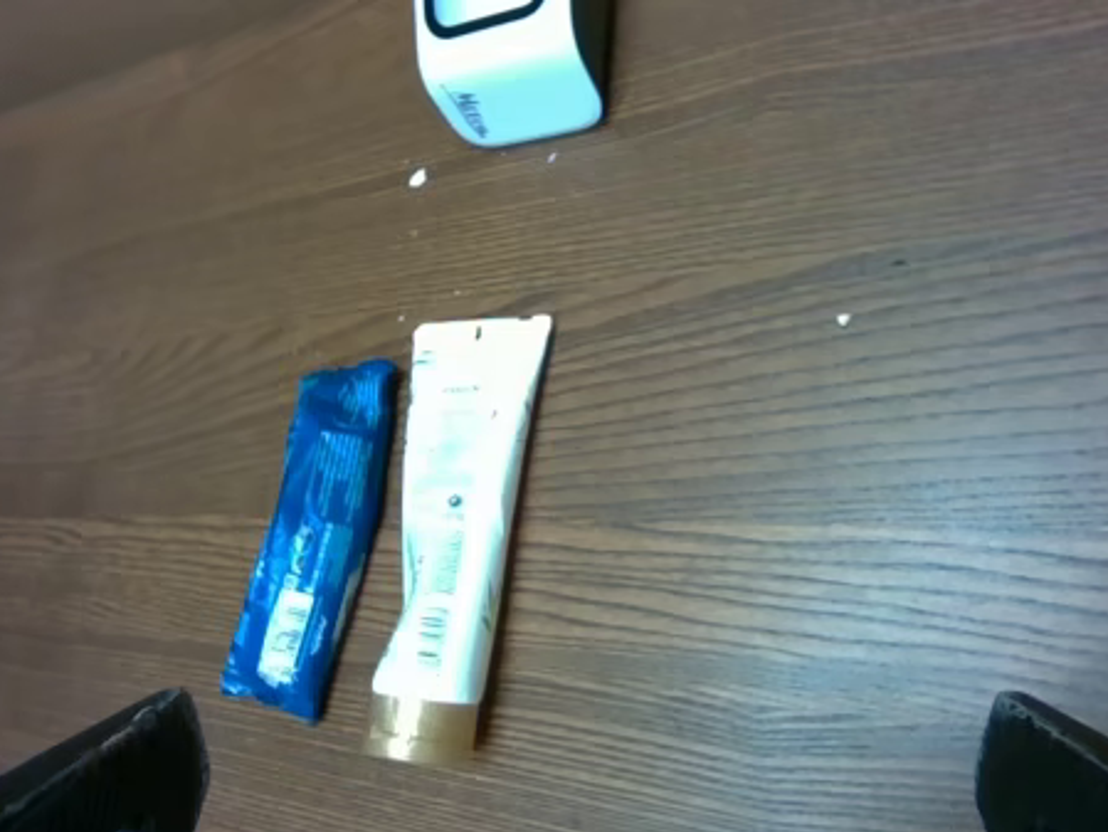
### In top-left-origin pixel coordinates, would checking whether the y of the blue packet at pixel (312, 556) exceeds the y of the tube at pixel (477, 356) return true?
yes

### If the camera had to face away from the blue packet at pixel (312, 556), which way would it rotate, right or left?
right

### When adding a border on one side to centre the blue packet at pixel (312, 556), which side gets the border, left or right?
left

